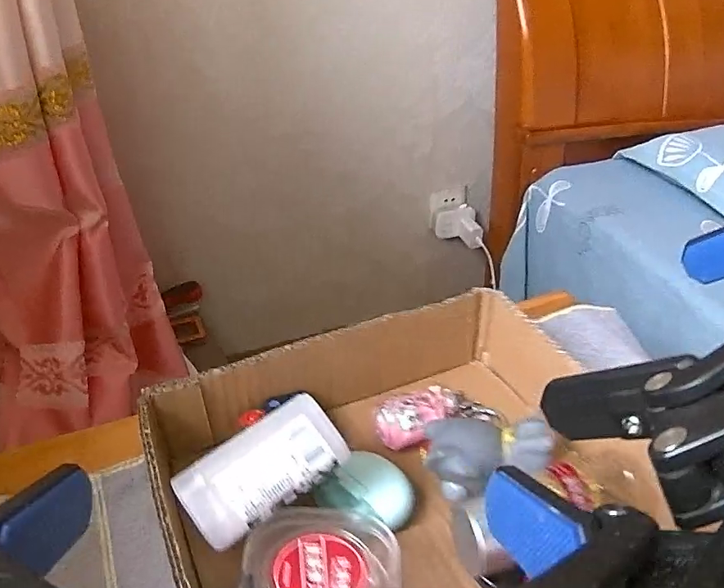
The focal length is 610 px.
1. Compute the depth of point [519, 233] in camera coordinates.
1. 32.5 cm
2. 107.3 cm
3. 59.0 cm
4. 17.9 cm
2.
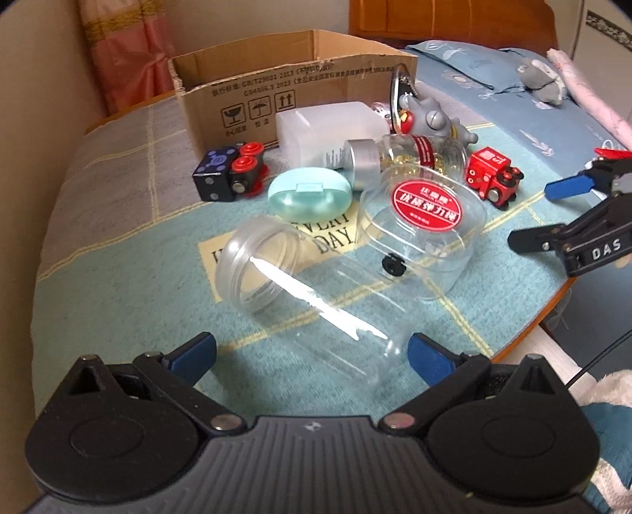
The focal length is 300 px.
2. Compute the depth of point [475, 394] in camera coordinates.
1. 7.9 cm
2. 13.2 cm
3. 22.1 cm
1.
